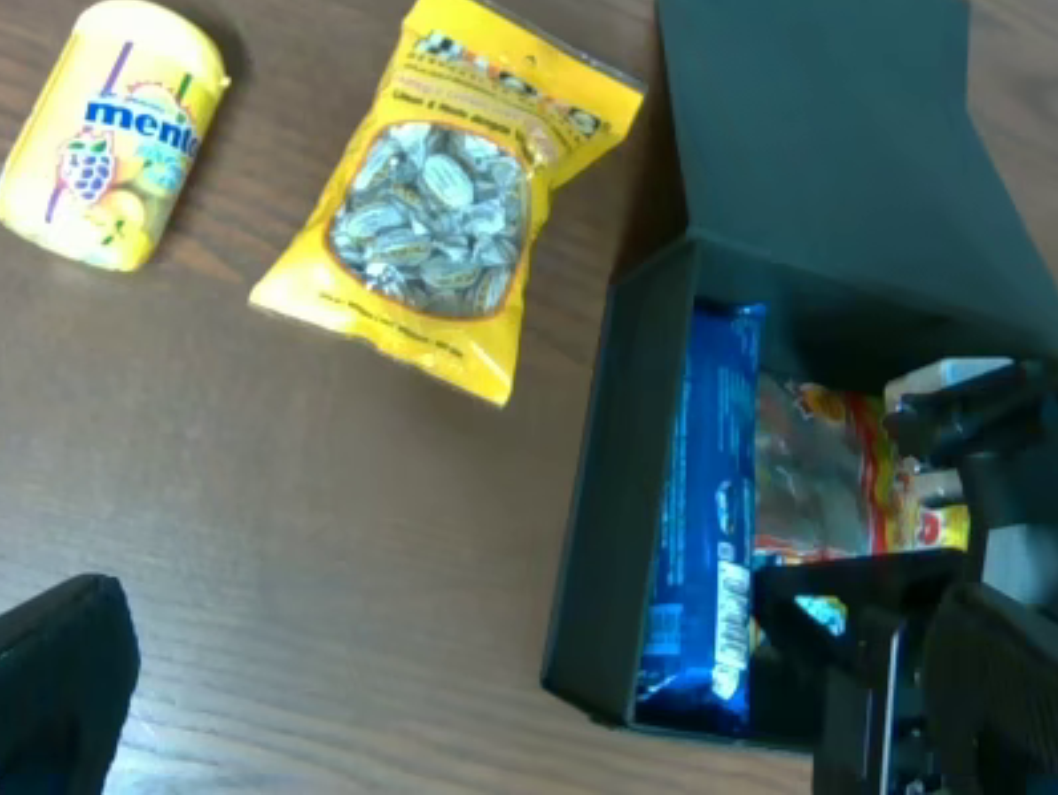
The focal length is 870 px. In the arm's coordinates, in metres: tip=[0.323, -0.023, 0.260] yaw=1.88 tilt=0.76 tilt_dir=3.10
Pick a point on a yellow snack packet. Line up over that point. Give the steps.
Yellow snack packet: pixel (501, 113)
Where the gripper would land: (307, 561)
Offset right in the image: about 0.062 m
Offset up in the image: about 0.183 m
Image right, in the arm's axes = (cos(yaw), sin(yaw)) = (cos(1.88), sin(1.88)) = (-0.304, 0.953)
Image up, in the arm's axes = (-sin(yaw), cos(yaw)) = (-0.953, -0.304)
Move = offset right * image right + offset up * image up = 0.062 * (-0.304, 0.953) + 0.183 * (-0.953, -0.304) = (-0.193, 0.003) m
Target = tip + move = (0.323, -0.023) + (-0.193, 0.003) = (0.130, -0.020) m
Distance to move = sqrt((-0.193)^2 + 0.003^2) = 0.193 m
Lined up to begin with (within 0.02 m)? 0.193 >= 0.02, so no
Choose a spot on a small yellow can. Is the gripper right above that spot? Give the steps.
Small yellow can: pixel (118, 126)
Where the gripper would land: (307, 561)
Offset right in the image: about -0.081 m
Offset up in the image: about 0.149 m
Image right, in the arm's axes = (cos(yaw), sin(yaw)) = (cos(1.88), sin(1.88)) = (-0.304, 0.953)
Image up, in the arm's axes = (-sin(yaw), cos(yaw)) = (-0.953, -0.304)
Move = offset right * image right + offset up * image up = -0.081 * (-0.304, 0.953) + 0.149 * (-0.953, -0.304) = (-0.117, -0.122) m
Target = tip + move = (0.323, -0.023) + (-0.117, -0.122) = (0.206, -0.145) m
Distance to move = sqrt((-0.117)^2 + (-0.122)^2) = 0.169 m
Lined up (within 0.02 m)? 0.169 >= 0.02, so no
